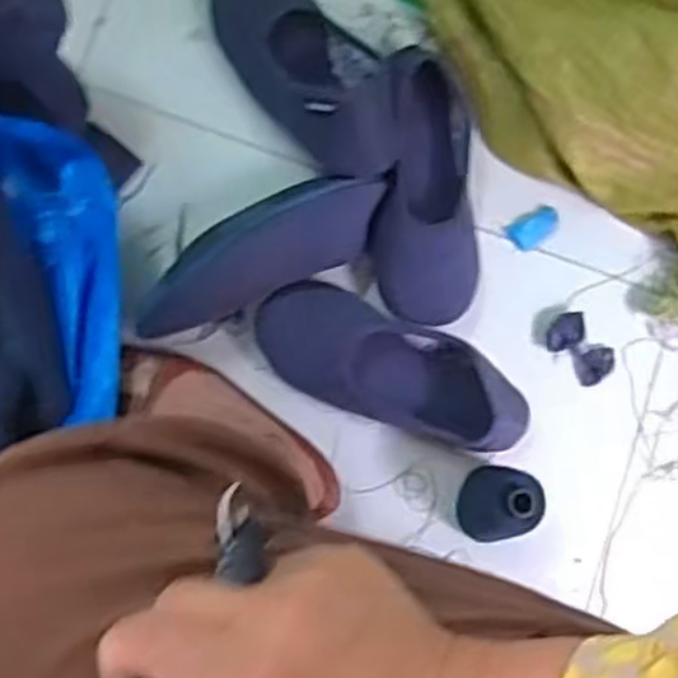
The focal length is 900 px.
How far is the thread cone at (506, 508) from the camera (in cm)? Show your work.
Opposite edges: (455, 504), (546, 504)
True size across the view: about 7.9 cm
Apparent size = 546 - 455 = 91 px
Distance from the camera = focal length * true size / apparent size = 900 * 7.9 / 91 = 78.1 cm
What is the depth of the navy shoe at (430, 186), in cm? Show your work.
Opposite edges: (411, 47), (429, 327)
True size across the view: about 25.5 cm
Apparent size = sqrt((429 - 411)^2 + (327 - 47)^2) = 281 px
Distance from the camera = focal length * true size / apparent size = 900 * 25.5 / 281 = 81.7 cm
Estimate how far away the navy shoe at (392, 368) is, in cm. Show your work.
Opposite edges: (256, 312), (527, 430)
True size across the view: about 25.8 cm
Apparent size = sqrt((527 - 256)^2 + (430 - 312)^2) = 296 px
Distance from the camera = focal length * true size / apparent size = 900 * 25.8 / 296 = 78.4 cm
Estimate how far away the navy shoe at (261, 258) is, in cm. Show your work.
Opposite edges: (140, 306), (381, 199)
True size across the view: about 23.7 cm
Apparent size = sqrt((381 - 140)^2 + (306 - 199)^2) = 264 px
Distance from the camera = focal length * true size / apparent size = 900 * 23.7 / 264 = 80.8 cm
